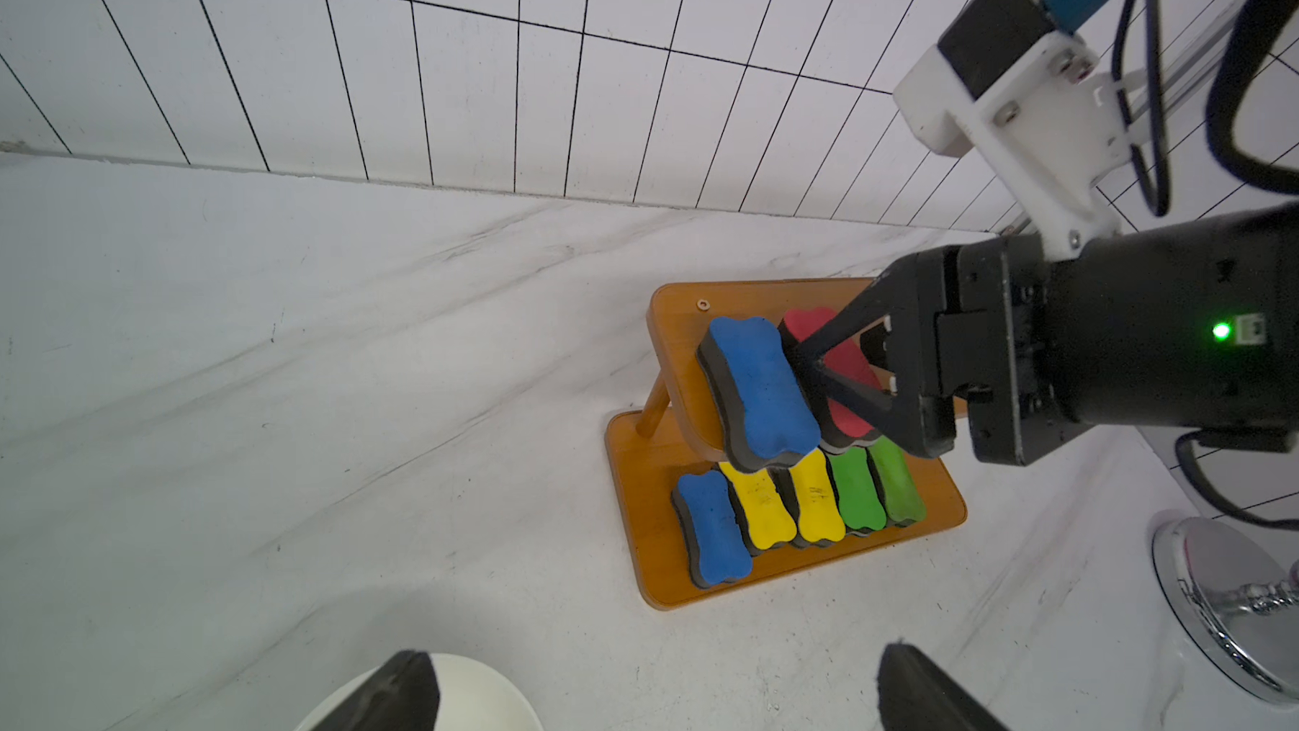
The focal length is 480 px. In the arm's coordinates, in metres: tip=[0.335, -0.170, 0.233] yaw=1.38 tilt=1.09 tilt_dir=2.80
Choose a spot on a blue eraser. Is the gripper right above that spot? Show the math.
Blue eraser: at (721, 562)
Where the gripper would land: (534, 717)
Offset right in the image ≈ 0.106 m
Offset up in the image ≈ 0.079 m
Image right, in the arm's axes = (cos(yaw), sin(yaw)) = (cos(1.38), sin(1.38)) = (0.190, 0.982)
Image up, in the arm's axes = (-sin(yaw), cos(yaw)) = (-0.982, 0.190)
Move = offset right · image right + offset up · image up = 0.106 · (0.190, 0.982) + 0.079 · (-0.982, 0.190) = (-0.057, 0.119) m
Target = tip + move = (0.335, -0.170) + (-0.057, 0.119) = (0.278, -0.051) m
Distance to move = √((-0.057)² + 0.119²) = 0.132 m
Lined up (within 0.02 m)? 0.132 ≥ 0.02, so no
